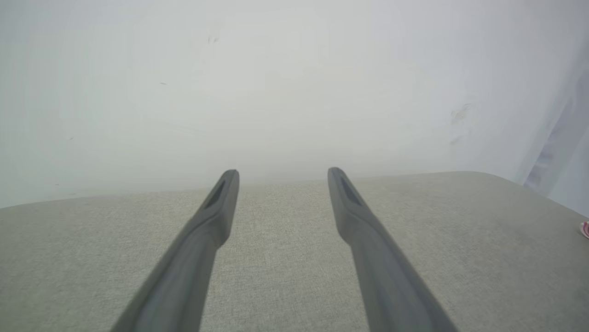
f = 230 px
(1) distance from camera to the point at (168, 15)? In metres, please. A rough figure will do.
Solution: It's about 0.43 m away.
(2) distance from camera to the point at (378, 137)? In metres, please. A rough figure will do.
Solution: It's about 0.66 m away.
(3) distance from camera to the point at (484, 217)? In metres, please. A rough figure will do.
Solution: It's about 0.36 m away.
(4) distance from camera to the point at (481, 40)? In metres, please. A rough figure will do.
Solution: It's about 0.61 m away.
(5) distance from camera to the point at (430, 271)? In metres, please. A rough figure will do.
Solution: It's about 0.25 m away.
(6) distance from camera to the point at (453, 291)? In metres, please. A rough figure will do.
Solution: It's about 0.23 m away.
